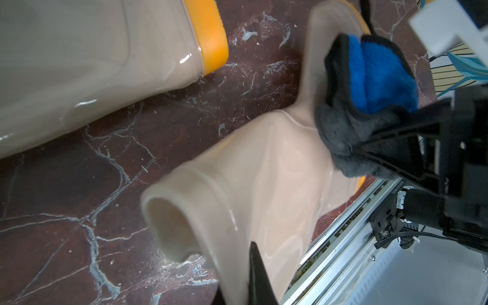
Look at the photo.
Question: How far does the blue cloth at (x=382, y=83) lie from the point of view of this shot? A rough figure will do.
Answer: about 7 inches

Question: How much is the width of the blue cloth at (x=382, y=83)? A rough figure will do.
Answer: about 2 inches

